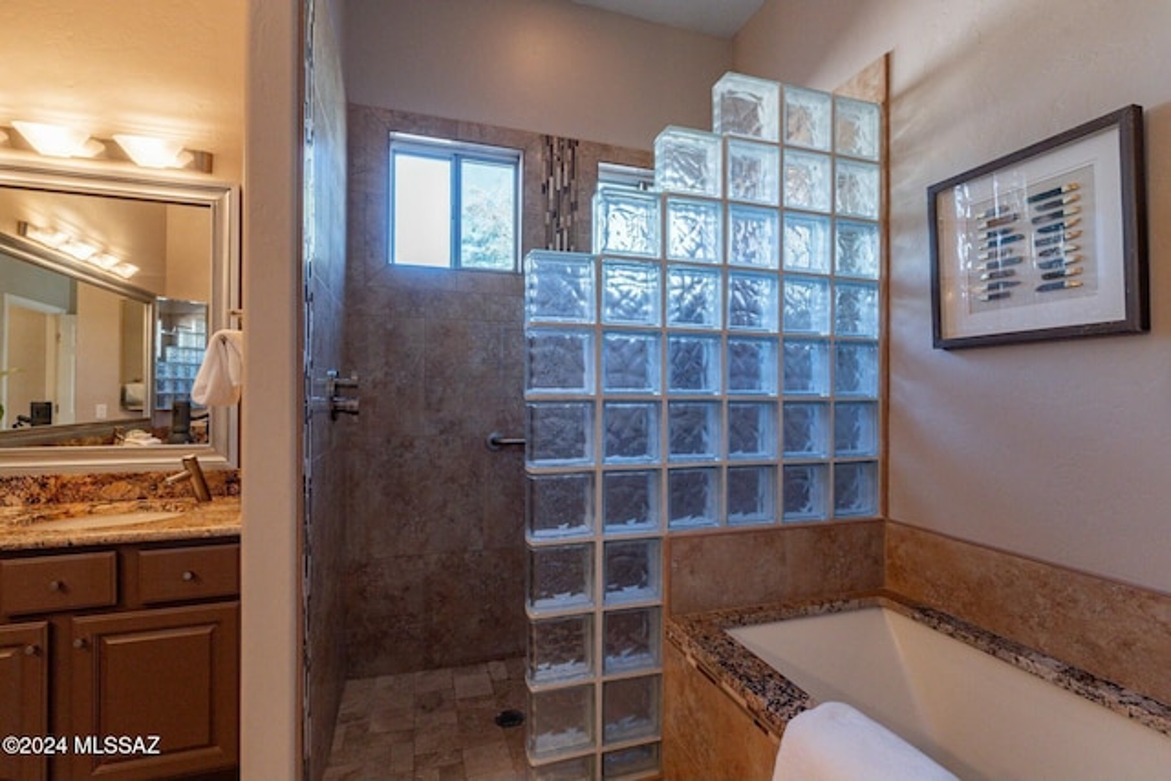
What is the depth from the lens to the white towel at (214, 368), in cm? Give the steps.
Edges: (231, 329), (212, 407)
True size across the line of sight ≈ 27.5 cm
Size in the image = √((231 − 212)² + (407 − 329)²) = 80 px
Focal length ≈ 500 px
Distance = focal length × true size ÷ size in the image = 500 × 27.5 ÷ 80 = 171.9 cm
